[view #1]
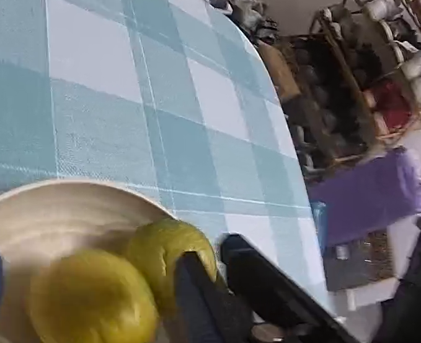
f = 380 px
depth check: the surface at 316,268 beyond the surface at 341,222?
No

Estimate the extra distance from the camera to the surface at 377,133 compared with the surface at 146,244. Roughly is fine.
About 1.54 meters

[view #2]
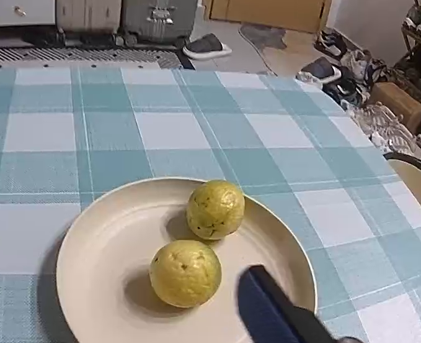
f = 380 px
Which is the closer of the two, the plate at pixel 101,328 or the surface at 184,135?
The plate at pixel 101,328

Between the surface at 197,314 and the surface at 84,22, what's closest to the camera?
The surface at 197,314

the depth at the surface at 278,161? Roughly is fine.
About 0.51 meters

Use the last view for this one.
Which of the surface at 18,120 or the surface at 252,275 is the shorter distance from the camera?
The surface at 252,275

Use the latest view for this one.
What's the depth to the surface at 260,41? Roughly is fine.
About 2.39 meters

